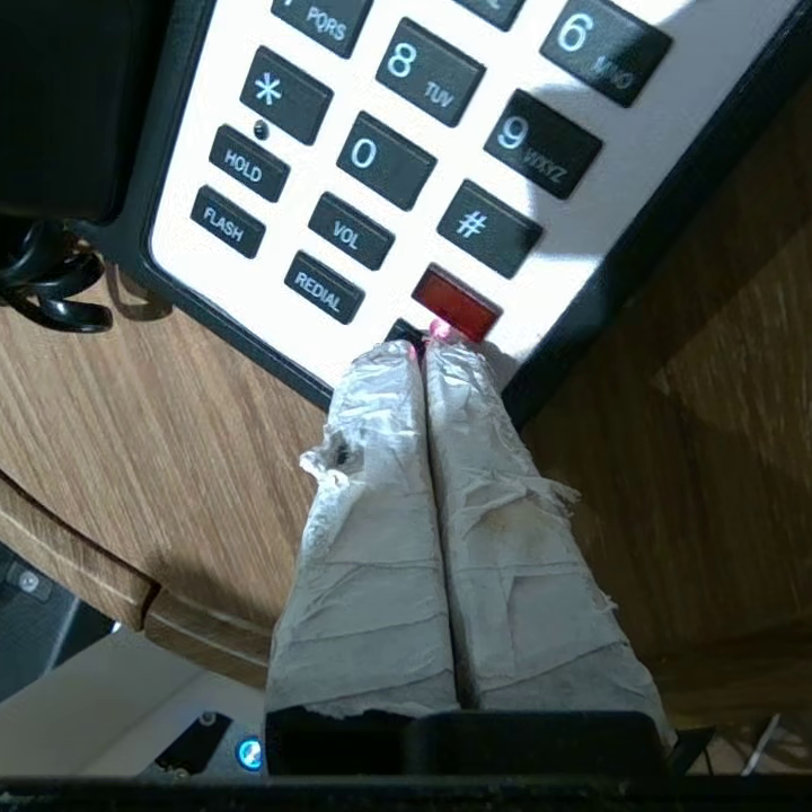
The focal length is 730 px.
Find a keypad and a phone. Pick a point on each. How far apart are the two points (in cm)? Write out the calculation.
Keypad: at (430, 74), depth ~ 10.6 cm
Phone: at (365, 170), depth ~ 11.8 cm
Gap in the image plane ~ 1.4 cm
Depth gap = 11.8 - 10.6 = 1.2 cm
Straight-line distance = sqrt(gap in the image plane**2 + depth gap**2) = sqrt(1.4**2 + 1.2**2) = 1.8 cm
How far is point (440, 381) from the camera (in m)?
0.110
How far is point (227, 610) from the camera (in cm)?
21.6
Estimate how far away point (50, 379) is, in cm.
21.1
